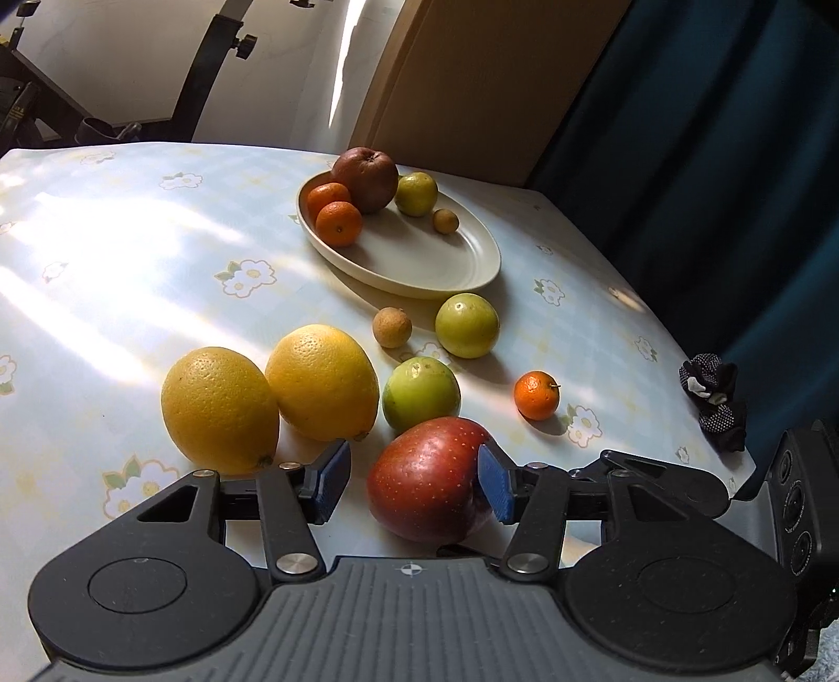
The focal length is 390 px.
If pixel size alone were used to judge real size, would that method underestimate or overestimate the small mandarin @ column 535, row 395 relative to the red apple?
underestimate
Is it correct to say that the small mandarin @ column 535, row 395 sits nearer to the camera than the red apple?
no
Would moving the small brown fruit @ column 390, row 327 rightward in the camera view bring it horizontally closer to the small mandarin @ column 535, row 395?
yes
